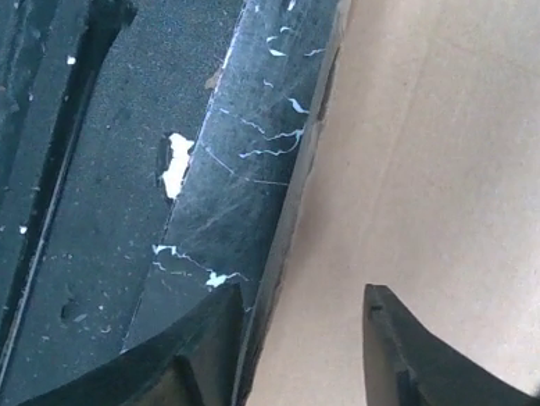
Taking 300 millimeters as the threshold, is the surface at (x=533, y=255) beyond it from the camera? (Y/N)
N
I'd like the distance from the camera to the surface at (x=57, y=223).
196 millimeters
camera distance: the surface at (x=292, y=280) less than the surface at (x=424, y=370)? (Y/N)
N
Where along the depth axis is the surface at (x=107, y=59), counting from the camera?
181 millimeters
